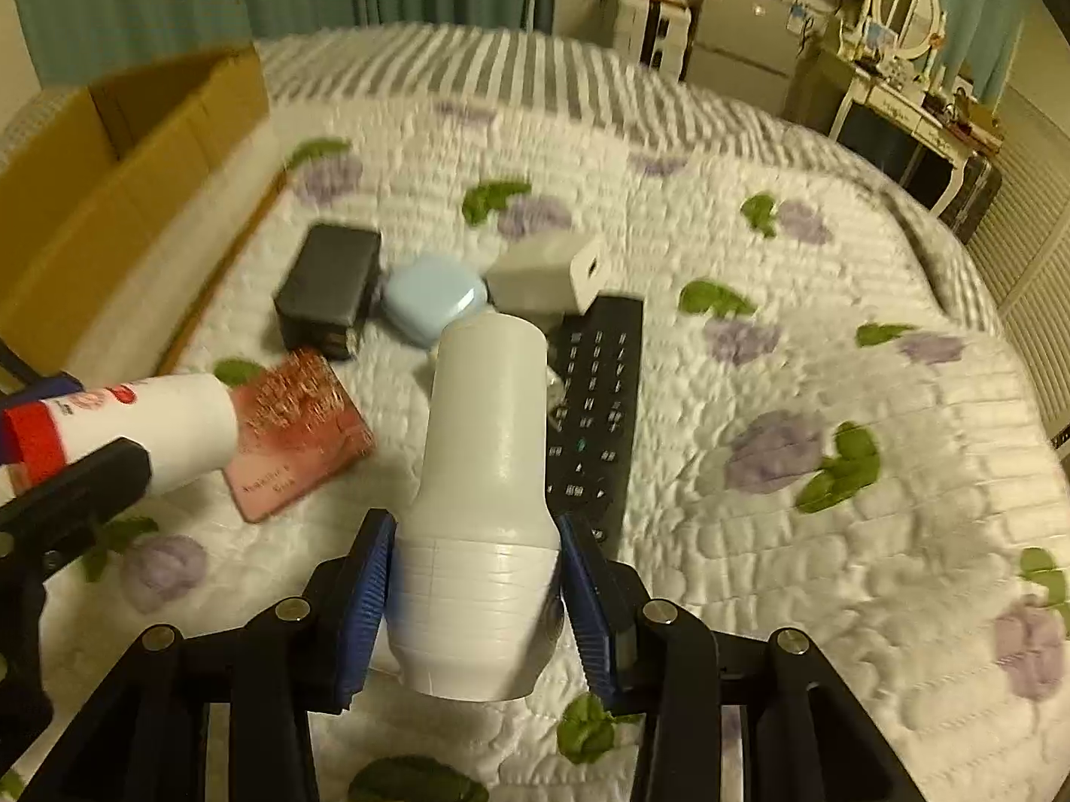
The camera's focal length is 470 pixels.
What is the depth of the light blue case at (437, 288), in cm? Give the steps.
Physical size ~ 5.3 cm
Opposite edges: (390, 324), (469, 265)
Apparent size = sqrt((469 - 390)**2 + (324 - 265)**2) = 99 px
Distance from the camera = focal length * physical size / apparent size = 470 * 5.3 / 99 = 25.2 cm
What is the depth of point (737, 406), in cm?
20.0
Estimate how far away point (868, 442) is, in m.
0.14
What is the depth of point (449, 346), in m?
0.13
